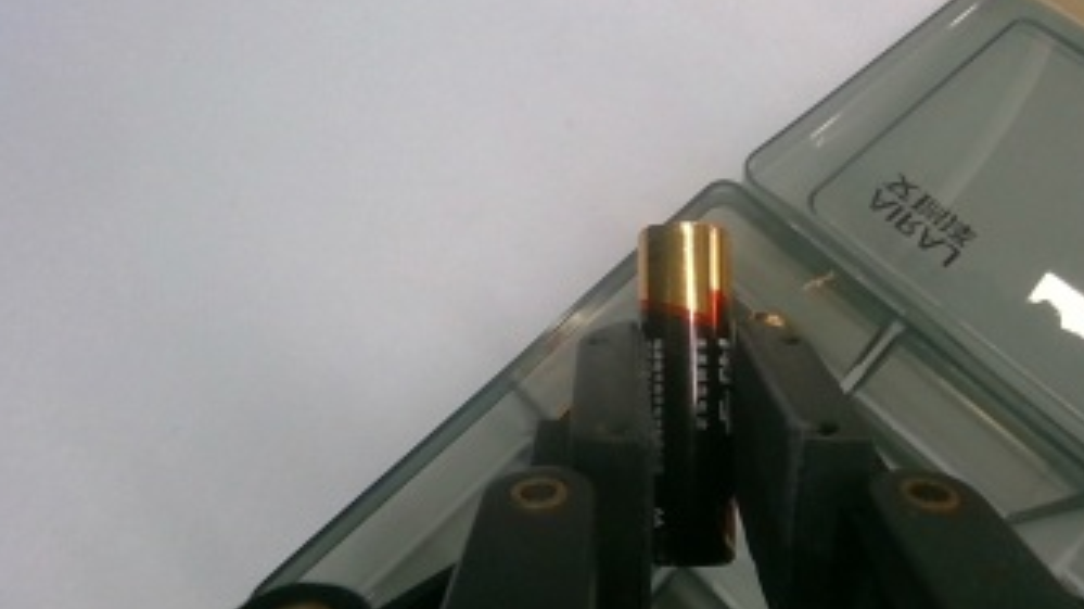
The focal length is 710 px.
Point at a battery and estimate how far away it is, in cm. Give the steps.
Location: (685, 249)
Opposite edges: (684, 222), (688, 564)
Size in the image = sqrt((688 - 684)^2 + (564 - 222)^2) = 342 px
Actual size ≈ 5.1 cm
Distance from the camera = focal length * actual size / size in the image = 710 * 5.1 / 342 = 10.6 cm
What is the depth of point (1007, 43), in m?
0.206
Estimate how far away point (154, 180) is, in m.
0.213
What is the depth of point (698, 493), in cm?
10.0
